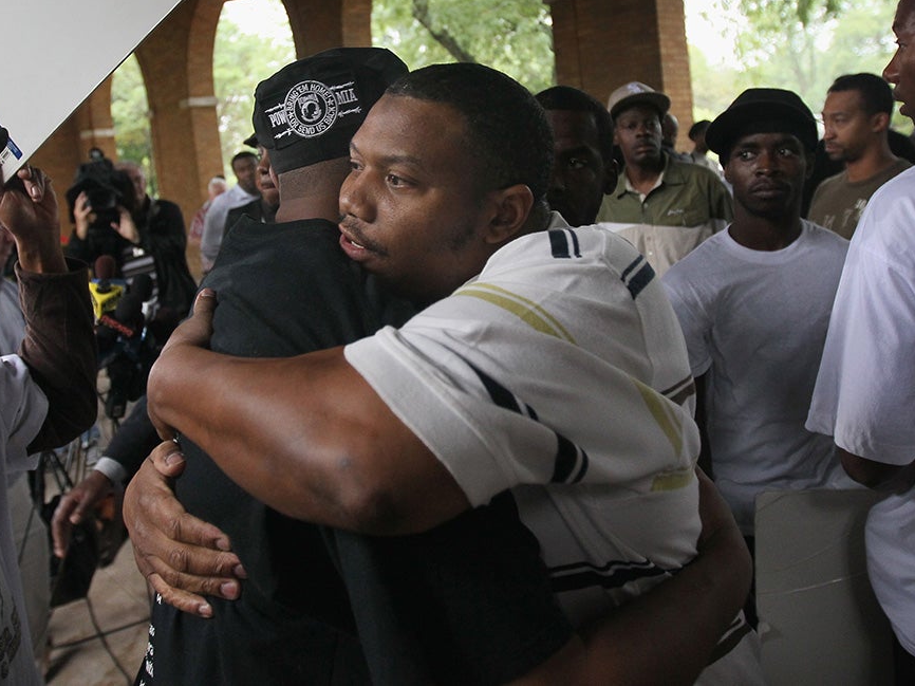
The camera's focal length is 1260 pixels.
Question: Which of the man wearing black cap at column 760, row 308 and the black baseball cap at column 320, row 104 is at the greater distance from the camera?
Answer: man wearing black cap

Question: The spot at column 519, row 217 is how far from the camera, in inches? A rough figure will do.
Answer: 65

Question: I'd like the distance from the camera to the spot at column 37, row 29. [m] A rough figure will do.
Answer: 1.62

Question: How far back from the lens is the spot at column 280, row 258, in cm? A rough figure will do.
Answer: 163

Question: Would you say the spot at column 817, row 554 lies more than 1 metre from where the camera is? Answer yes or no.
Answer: yes

